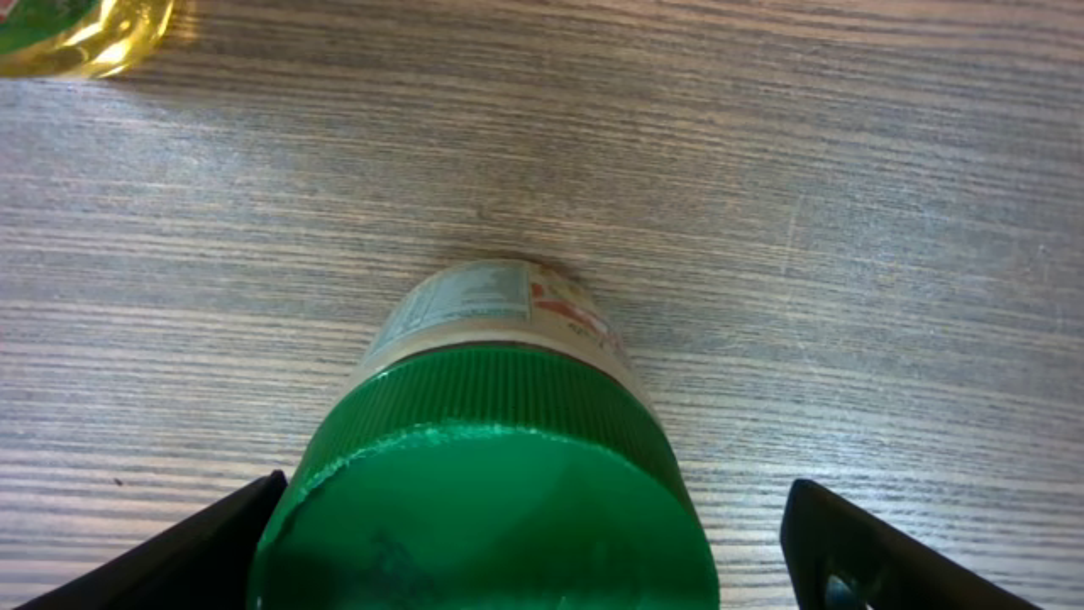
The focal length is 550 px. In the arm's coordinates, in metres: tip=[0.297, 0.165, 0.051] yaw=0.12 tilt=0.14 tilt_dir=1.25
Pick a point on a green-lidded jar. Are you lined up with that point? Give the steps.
Green-lidded jar: at (486, 493)
Spot straight below the gripper: (535, 505)
Gap right in the image ≈ -0.008 m
Gap up in the image ≈ 0.017 m
Image right, in the arm's axes = (cos(yaw), sin(yaw)) = (cos(0.12), sin(0.12)) = (0.993, 0.120)
Image up, in the arm's axes = (-sin(yaw), cos(yaw)) = (-0.120, 0.993)
Move = gap right × image right + gap up × image up = -0.008 × (0.993, 0.120) + 0.017 × (-0.120, 0.993) = (-0.010, 0.016) m
Goal = tip + move = (0.297, 0.165) + (-0.010, 0.016) = (0.287, 0.181) m
Length of the move = √((-0.010)² + 0.016²) = 0.019 m
Lined up (within 0.02 m)? 0.019 < 0.02, so yes
